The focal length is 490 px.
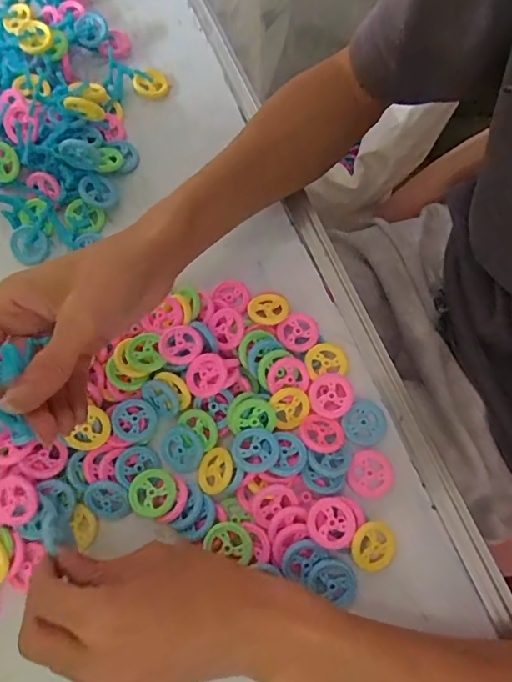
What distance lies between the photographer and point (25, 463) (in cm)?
31.0

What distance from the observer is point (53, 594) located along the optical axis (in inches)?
9.48

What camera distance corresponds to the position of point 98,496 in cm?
31.5

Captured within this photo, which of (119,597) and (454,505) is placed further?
(454,505)

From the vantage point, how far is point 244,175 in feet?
1.040

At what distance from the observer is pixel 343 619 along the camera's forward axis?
249 mm

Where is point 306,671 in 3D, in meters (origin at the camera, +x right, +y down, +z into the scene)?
(0.025, 0.165, 0.243)

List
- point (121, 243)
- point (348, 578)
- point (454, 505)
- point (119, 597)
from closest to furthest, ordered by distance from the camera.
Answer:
point (119, 597)
point (121, 243)
point (348, 578)
point (454, 505)

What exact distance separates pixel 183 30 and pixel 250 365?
34.4 cm

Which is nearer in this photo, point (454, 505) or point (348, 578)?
point (348, 578)

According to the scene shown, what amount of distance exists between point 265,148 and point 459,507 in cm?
31.1

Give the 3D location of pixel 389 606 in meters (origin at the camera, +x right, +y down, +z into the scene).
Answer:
(0.094, 0.187, 0.343)

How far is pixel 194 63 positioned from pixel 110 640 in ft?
1.495

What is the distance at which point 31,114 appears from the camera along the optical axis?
372 millimetres

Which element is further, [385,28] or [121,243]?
[385,28]

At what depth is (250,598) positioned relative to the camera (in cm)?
24.2

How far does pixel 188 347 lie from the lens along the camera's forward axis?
1.089 ft

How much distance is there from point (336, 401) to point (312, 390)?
0.018 metres

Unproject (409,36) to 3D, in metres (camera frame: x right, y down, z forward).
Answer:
(0.098, -0.196, 0.312)

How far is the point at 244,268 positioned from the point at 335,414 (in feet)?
0.445

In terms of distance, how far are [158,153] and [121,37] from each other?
0.130 m

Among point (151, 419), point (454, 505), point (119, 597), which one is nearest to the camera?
point (119, 597)

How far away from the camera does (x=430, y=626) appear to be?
0.326m
